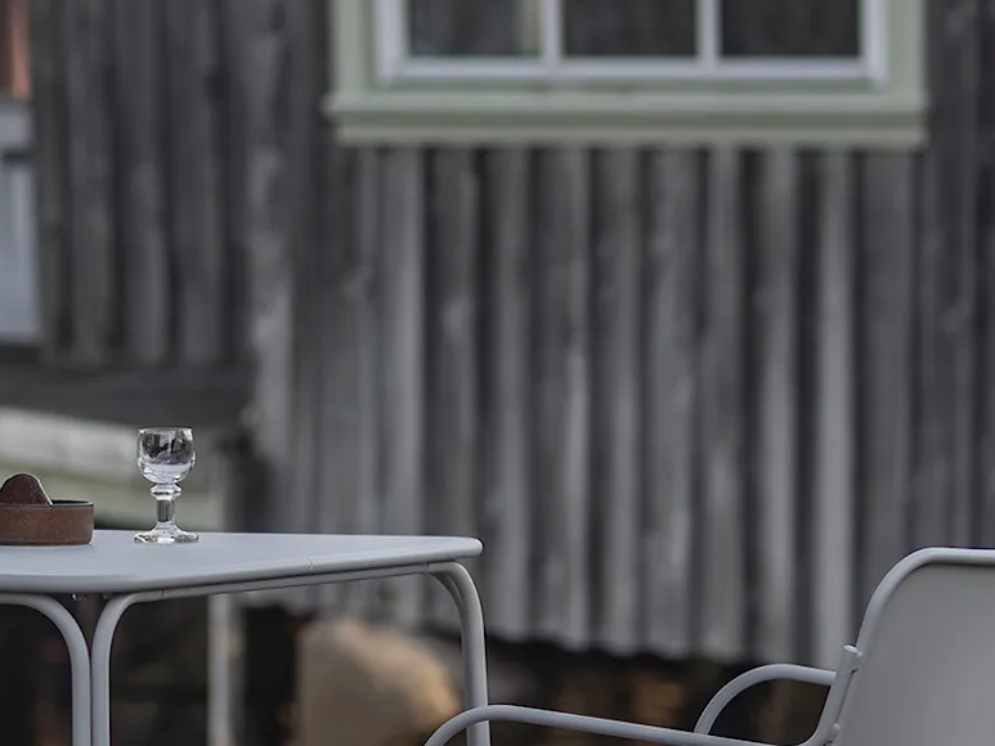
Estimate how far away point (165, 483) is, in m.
9.609
